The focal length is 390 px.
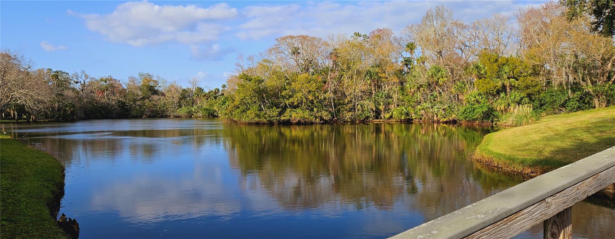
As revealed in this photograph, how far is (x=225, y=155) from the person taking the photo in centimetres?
1973

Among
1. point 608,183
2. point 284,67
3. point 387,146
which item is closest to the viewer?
point 608,183

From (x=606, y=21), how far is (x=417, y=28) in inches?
1222

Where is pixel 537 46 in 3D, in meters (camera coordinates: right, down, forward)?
(20.62, -6.53, 35.03)

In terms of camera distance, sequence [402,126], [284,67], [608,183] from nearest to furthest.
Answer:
[608,183] < [402,126] < [284,67]

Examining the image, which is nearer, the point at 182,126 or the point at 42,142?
the point at 42,142

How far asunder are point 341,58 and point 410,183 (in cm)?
3510

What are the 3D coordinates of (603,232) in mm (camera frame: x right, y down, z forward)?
(5843, 2232, 7734)

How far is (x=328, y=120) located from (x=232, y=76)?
680 inches

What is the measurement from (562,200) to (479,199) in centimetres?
900

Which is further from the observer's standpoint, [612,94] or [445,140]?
[612,94]

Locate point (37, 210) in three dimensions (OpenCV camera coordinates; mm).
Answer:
(-5644, 1893, 8172)

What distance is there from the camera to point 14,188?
9109 millimetres

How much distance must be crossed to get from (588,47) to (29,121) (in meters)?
63.1

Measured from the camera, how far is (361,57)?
4712 centimetres

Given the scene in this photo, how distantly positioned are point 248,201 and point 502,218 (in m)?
9.45

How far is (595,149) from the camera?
12.4m

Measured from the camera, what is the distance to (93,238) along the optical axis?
8023 mm

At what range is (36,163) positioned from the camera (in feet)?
43.6

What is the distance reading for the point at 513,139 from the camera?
55.8 ft

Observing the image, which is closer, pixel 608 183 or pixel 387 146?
pixel 608 183

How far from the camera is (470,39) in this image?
4588 cm

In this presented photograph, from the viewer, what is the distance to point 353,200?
35.0ft
